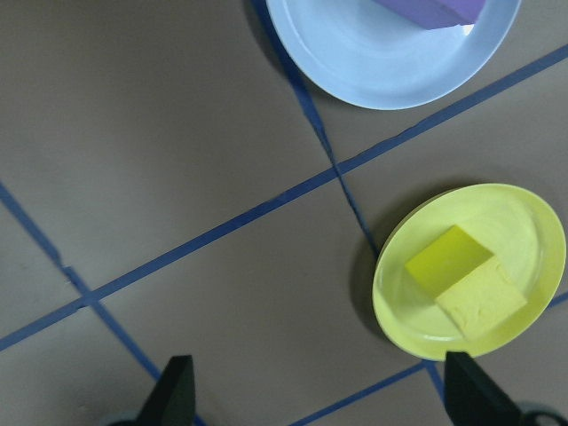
### What's the range from the camera to the pale-blue round plate located at column 373, row 55 in centimetres? Roughly is fine. Just the number.
31

### Of point column 382, row 283 and point column 383, row 76, which is a longer way from the camera?
point column 382, row 283

### What's the z-distance of the small round bright-yellow plastic plate located at column 532, row 216 from the camera in centimetres? Roughly is fine. Just the number.
38

### For this image, determine the depth of point column 8, row 255. Report lengths in centimetres. Roughly is fine. Just the number.
34

### From the camera, how far is point column 218, row 255 in centimetres? Roughly is fine. Just the number.
36

### How far is point column 306, row 210 from where the picture was taken in centimetres? Roughly is fine. Just the number.
35

### What distance separates point column 208, row 151 from the camera in centimetres? Roughly is fine. Just the number.
33

### What's the depth of point column 250, row 189 in this frame in centimetres? Roughly is fine. Just the number.
34

